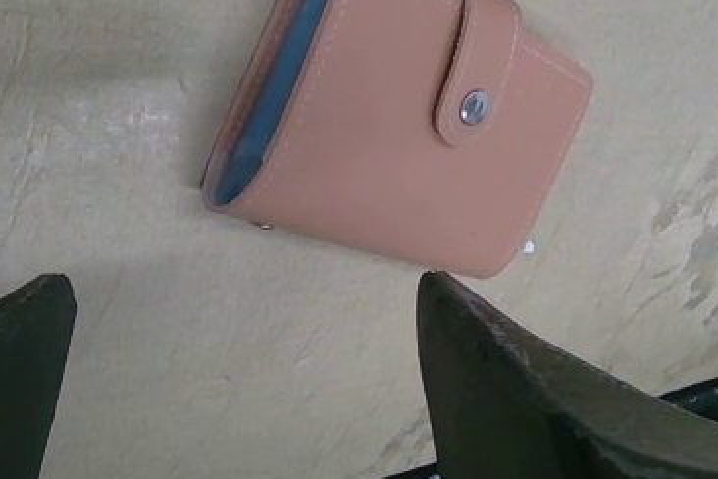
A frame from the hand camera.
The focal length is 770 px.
If the gripper were moved to the right, would it end up farther from the metal snap near x=477, y=103? (yes/no)

No.

Does the straight-line distance between the gripper's fingertips and the card holder near x=403, y=122 exceed 0.09 m? (yes/no)

No.

